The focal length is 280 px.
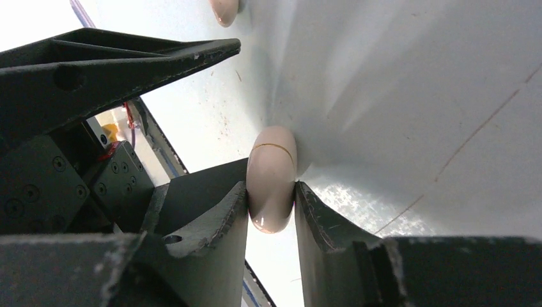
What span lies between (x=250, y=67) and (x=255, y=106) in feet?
0.081

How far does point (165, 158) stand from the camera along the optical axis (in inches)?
18.41

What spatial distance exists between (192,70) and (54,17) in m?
0.755

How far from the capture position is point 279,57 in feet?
0.441

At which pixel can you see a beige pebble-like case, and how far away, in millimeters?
(271,179), 122 millimeters

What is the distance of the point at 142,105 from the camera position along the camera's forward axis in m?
0.451

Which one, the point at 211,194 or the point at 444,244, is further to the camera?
the point at 211,194

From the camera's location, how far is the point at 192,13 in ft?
0.612

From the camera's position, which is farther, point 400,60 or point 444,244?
point 400,60

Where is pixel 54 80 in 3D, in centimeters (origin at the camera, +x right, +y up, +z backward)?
(-6.8, 2.3, -8.4)

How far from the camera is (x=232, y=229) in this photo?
0.270 feet

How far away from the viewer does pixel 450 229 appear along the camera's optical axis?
100 mm

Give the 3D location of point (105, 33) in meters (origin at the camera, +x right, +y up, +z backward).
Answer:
(-0.083, 0.059, -0.134)

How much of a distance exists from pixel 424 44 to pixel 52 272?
9.8 cm

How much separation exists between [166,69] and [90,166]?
7.4cm

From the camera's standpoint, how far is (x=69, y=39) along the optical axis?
5.01 inches

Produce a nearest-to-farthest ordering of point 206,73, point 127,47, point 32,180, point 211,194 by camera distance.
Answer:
1. point 32,180
2. point 127,47
3. point 211,194
4. point 206,73

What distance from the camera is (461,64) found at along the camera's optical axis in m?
0.076
